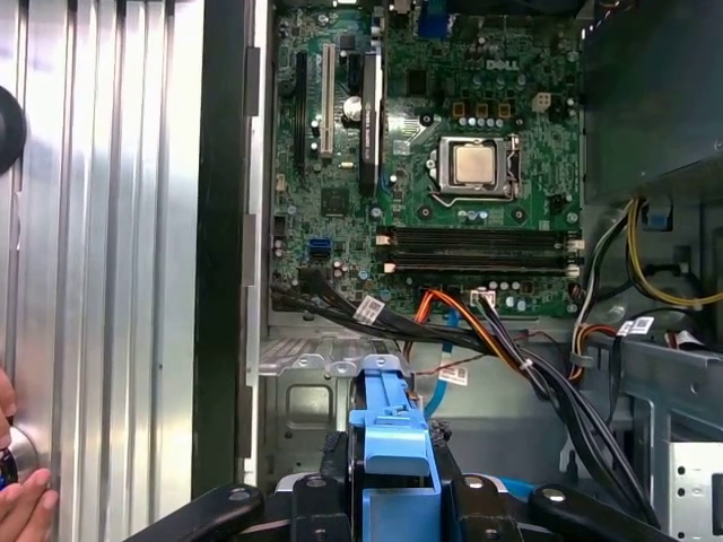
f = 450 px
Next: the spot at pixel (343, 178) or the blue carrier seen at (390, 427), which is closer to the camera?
The blue carrier seen at (390, 427).
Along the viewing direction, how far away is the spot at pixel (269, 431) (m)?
0.358 m.
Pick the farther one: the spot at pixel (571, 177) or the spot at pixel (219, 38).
The spot at pixel (571, 177).
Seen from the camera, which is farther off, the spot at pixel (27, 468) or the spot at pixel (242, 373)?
The spot at pixel (27, 468).
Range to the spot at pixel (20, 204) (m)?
0.366 m.
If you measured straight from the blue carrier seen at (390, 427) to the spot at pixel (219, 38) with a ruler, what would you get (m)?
0.178 m.
